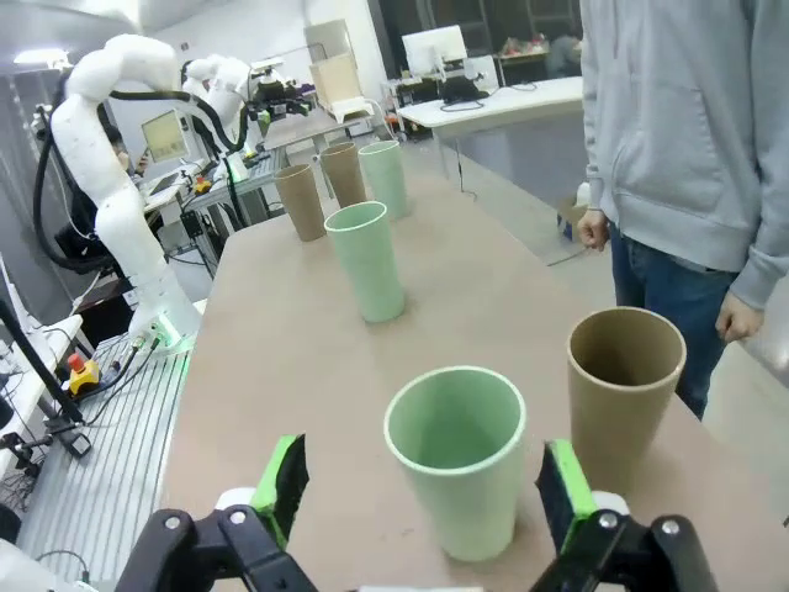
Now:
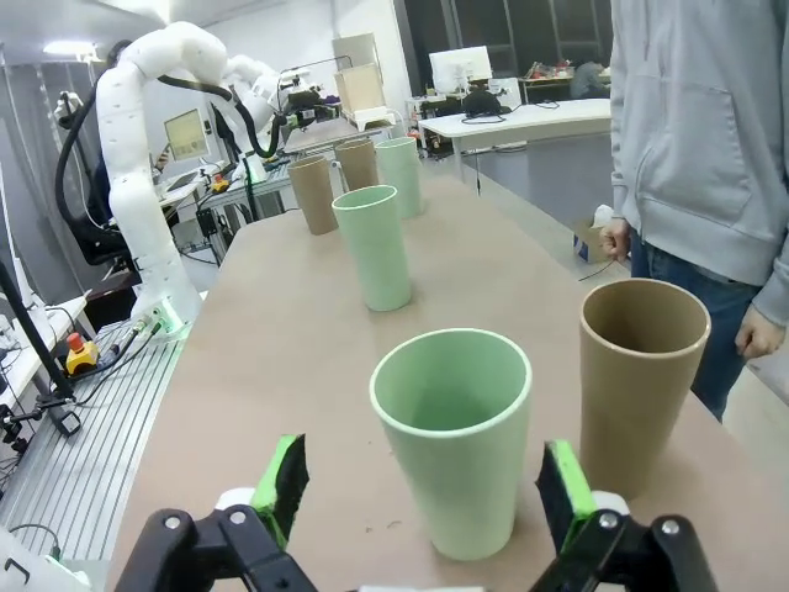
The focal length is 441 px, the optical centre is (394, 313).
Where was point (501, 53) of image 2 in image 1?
[474, 31]
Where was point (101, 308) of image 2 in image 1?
[95, 320]
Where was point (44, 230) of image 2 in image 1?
[29, 240]
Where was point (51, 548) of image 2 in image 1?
[79, 572]
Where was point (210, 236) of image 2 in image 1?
[195, 237]
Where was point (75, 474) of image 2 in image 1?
[92, 495]
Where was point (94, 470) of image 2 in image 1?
[110, 490]
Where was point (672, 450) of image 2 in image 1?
[656, 450]
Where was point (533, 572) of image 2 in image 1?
[534, 569]
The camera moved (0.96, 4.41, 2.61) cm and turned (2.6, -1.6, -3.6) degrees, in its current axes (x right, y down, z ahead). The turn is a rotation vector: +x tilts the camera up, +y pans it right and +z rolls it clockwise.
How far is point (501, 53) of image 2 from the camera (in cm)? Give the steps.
Same point in image 1: (474, 31)
Lens distortion: too large to triangulate
Estimated depth ≈ 567.1 cm
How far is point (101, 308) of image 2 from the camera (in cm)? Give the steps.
Same point in image 1: (95, 320)
Lens distortion: too large to triangulate
Estimated depth ≈ 212.9 cm
